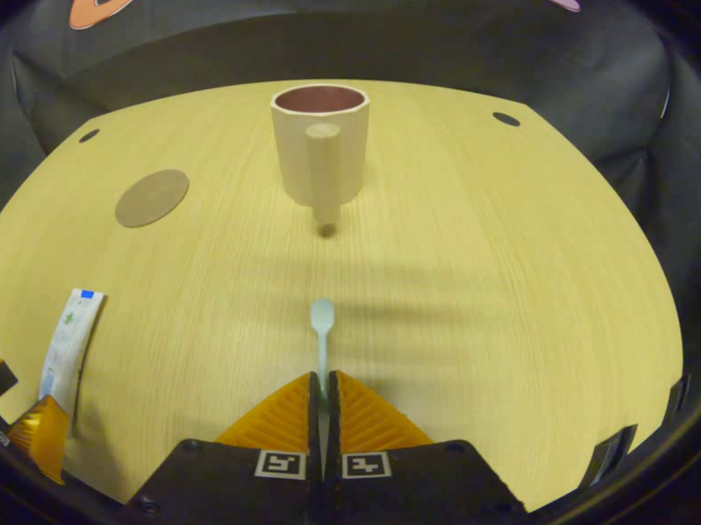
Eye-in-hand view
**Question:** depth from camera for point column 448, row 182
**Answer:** 11.2 in

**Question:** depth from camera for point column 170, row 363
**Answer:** 6.3 in

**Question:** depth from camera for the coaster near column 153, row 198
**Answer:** 10.2 in

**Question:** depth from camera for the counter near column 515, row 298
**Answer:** 8.1 in

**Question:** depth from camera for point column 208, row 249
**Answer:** 8.7 in

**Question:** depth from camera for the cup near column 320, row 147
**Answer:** 6.3 in

